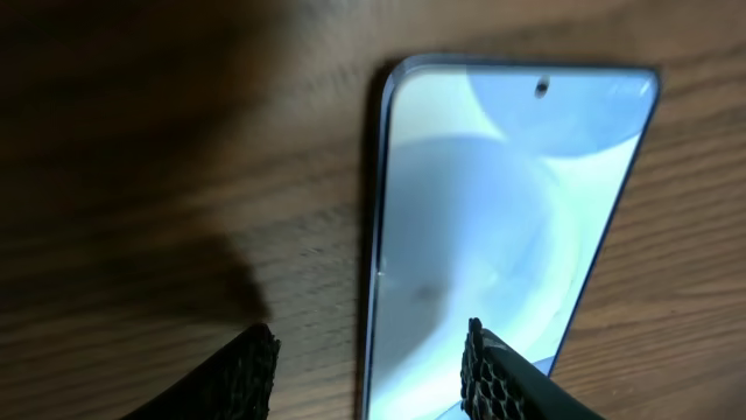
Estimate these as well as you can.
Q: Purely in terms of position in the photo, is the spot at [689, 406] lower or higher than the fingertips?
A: lower
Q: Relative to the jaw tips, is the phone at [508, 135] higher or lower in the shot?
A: higher
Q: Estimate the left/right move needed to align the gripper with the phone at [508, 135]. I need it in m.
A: right: 0.032 m
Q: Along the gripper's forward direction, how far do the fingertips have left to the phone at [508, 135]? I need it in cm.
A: 1.5 cm
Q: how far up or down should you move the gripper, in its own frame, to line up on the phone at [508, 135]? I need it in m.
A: up: 0.049 m
